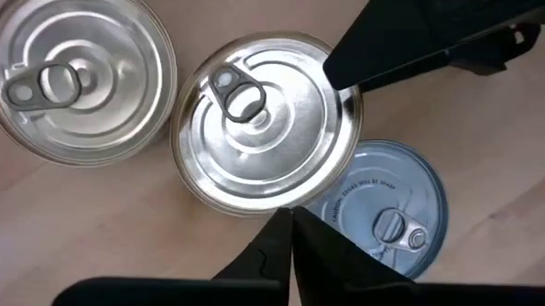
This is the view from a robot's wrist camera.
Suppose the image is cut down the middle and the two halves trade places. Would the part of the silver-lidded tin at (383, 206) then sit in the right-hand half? no
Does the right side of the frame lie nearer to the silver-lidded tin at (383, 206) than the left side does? yes
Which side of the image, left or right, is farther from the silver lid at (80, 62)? right
